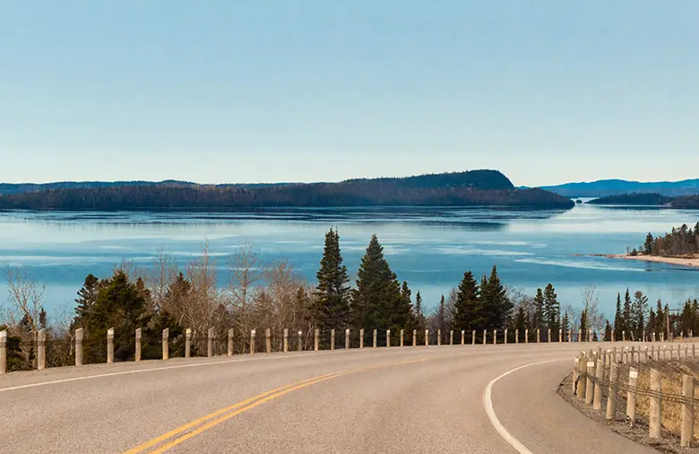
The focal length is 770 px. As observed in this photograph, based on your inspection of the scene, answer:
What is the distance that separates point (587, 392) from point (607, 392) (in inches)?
67.5

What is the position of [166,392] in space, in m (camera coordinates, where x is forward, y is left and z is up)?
(13.25, 3.13, -2.83)

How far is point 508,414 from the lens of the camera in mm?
13009

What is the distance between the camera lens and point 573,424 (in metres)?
12.3

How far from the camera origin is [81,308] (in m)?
67.1

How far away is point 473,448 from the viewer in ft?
30.3

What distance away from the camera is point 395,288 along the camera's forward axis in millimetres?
79346

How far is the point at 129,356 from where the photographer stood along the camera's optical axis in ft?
111

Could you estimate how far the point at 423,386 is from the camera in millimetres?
17279

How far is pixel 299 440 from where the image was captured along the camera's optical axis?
9.28 metres

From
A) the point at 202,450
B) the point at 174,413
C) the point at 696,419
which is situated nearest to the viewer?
the point at 202,450

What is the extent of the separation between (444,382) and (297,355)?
28.3 feet

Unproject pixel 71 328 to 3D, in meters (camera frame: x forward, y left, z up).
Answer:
(57.09, 20.48, -7.49)

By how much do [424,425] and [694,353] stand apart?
5447cm

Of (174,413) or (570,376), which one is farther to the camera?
(570,376)

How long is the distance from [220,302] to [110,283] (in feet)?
131

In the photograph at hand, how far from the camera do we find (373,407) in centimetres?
1281

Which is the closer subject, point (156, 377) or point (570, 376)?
point (156, 377)

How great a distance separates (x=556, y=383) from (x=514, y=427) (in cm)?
1121

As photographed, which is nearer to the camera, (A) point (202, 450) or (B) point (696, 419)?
(A) point (202, 450)

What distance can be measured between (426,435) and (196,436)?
9.69 ft

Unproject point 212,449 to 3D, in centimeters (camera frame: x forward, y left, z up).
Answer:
(852, 150, -245)

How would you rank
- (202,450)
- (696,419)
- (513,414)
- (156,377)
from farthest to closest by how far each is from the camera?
(696,419) > (156,377) > (513,414) > (202,450)
